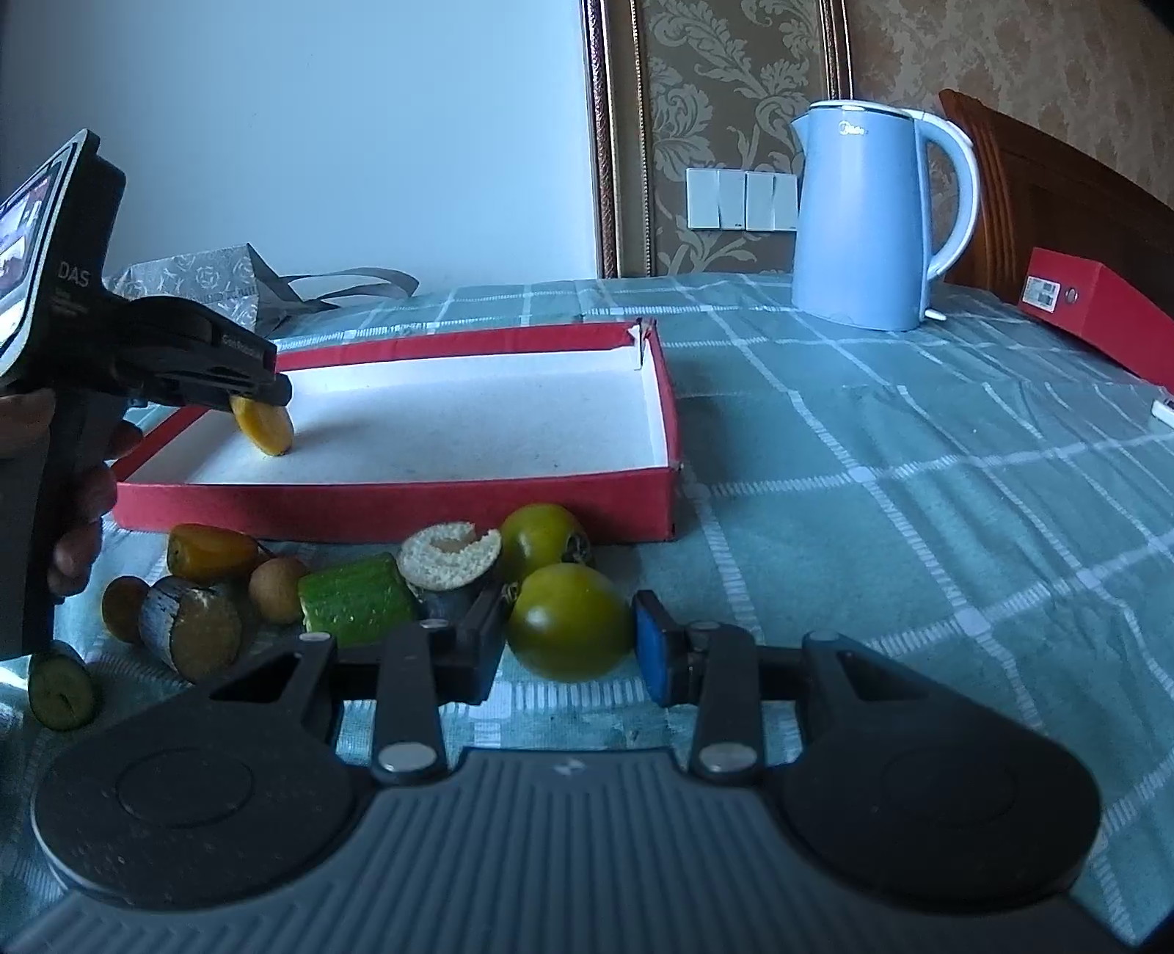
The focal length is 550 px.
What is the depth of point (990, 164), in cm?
61.8
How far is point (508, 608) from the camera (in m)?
0.132
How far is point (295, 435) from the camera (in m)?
0.325
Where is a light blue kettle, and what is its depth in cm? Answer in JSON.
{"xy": [866, 260], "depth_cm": 45.0}
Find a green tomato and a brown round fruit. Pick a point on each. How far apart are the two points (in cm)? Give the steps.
Green tomato: at (572, 624), depth ≈ 12.3 cm
Brown round fruit: at (275, 581), depth ≈ 18.0 cm
Offset in the image plane ≈ 11.0 cm
Depth offset = 18.0 - 12.3 = 5.7 cm
Total distance = sqrt(offset in the image plane^2 + depth offset^2) = sqrt(11.0^2 + 5.7^2) = 12.4 cm
